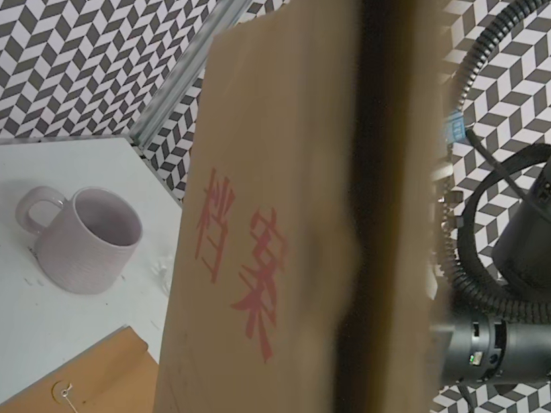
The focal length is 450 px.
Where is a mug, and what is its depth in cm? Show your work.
Pixel: (87, 243)
Opposite edges: (21, 200), (125, 263)
Span in pixels = sqrt((125 - 21)^2 + (263 - 200)^2) = 122 px
Real span: about 13.6 cm
Depth = focal length * real span / span in pixels = 450 * 13.6 / 122 = 50.2 cm
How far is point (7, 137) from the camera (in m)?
0.639
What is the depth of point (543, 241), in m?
0.224
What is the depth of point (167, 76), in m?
0.811
